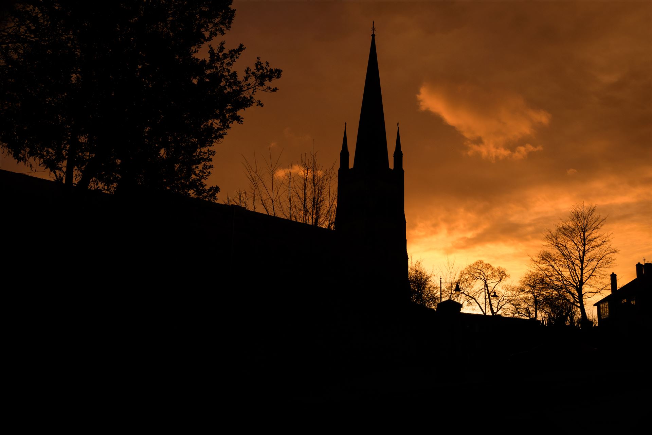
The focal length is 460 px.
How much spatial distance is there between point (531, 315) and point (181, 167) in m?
55.2

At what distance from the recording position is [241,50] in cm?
1271

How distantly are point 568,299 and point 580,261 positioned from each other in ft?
10.6

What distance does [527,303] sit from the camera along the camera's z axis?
56.8 m

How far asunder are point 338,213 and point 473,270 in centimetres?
2097

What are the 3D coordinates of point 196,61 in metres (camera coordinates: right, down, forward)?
(-3.51, -4.23, 12.48)

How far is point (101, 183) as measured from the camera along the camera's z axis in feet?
39.2

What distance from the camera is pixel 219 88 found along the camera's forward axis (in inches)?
496

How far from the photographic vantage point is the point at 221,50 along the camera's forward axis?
41.5 feet

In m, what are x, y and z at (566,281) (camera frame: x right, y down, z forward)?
(19.66, 5.20, 37.72)

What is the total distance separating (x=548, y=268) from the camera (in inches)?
1521

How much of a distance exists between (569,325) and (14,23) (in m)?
25.6

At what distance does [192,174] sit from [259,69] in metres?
3.46

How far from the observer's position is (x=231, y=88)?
12.8 meters

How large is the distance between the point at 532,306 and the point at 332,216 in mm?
37048

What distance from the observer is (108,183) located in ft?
39.2

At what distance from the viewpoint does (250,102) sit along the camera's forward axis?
1280cm

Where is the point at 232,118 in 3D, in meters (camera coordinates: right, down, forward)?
(-2.60, -2.77, 12.87)
